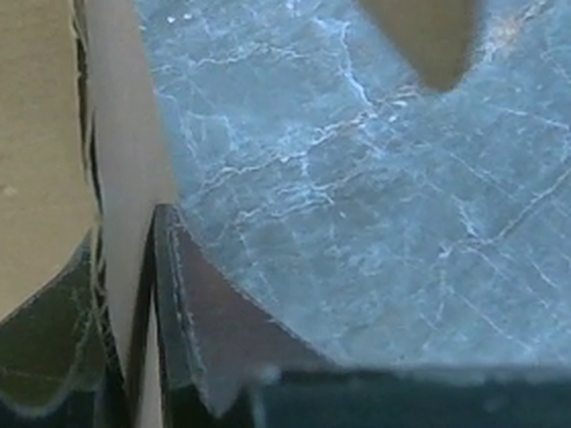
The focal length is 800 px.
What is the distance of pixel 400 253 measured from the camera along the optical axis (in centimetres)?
29.7

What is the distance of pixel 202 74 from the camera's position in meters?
0.324

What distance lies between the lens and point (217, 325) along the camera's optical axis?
0.092 meters

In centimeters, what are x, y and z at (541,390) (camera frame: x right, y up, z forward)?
(1.1, -0.7, 3.7)

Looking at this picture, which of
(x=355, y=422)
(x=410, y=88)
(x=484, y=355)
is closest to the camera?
(x=355, y=422)

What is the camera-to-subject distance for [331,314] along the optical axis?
0.954ft

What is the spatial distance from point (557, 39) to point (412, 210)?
0.300 feet

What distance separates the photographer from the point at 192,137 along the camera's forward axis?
31.5 centimetres

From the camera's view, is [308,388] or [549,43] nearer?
[308,388]

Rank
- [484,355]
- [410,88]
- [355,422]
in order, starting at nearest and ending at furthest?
[355,422]
[484,355]
[410,88]

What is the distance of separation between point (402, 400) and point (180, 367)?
46 millimetres

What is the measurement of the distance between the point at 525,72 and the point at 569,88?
17 millimetres

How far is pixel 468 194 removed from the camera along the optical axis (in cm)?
30.4

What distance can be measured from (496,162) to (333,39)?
79 millimetres

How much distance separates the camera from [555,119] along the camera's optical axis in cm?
31.2

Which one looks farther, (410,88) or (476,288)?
(410,88)

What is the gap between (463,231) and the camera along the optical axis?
29.9 centimetres

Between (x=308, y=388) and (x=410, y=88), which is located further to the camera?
(x=410, y=88)

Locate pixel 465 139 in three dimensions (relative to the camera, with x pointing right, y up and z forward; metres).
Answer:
(0.066, 0.029, 0.311)

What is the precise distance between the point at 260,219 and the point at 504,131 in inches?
3.80

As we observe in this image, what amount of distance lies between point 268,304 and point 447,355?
6.2cm

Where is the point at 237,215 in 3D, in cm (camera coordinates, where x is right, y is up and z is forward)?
(-1.8, 0.0, 30.4)

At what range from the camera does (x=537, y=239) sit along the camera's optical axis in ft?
0.975
